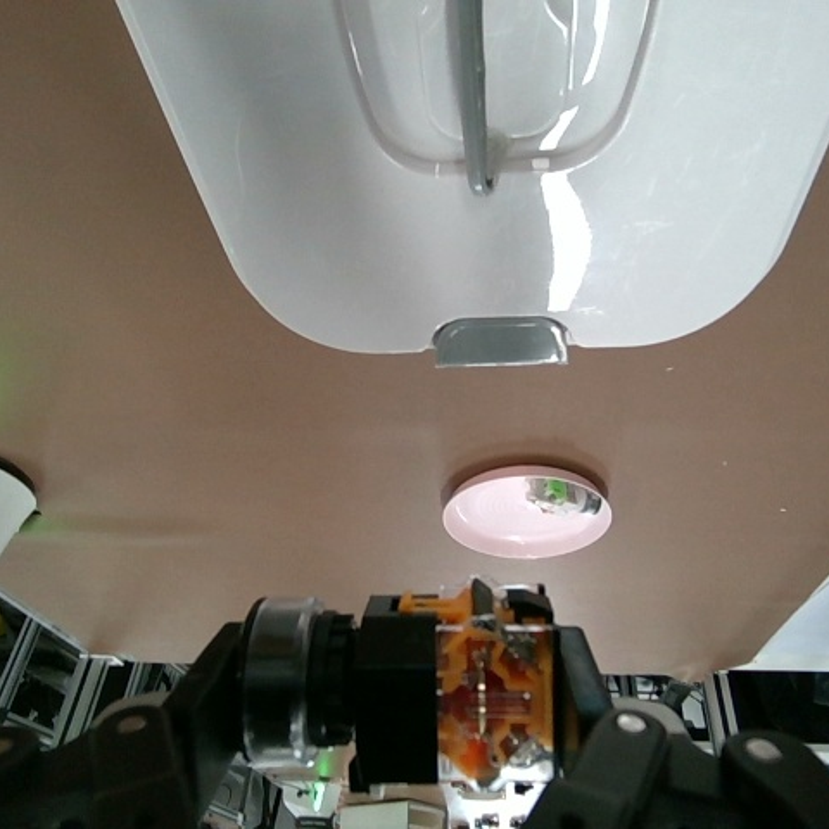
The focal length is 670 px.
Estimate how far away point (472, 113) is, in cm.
20.0
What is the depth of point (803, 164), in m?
0.239
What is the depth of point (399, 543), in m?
0.829
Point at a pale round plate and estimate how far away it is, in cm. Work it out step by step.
Pixel: (513, 510)
Endpoints: (444, 512), (610, 512)
Size in pixels = 610 − 444 = 166 px
Real size ≈ 17.9 cm
Distance from the camera = focal length × real size / size in pixels = 670 × 17.9 / 166 = 72.2 cm
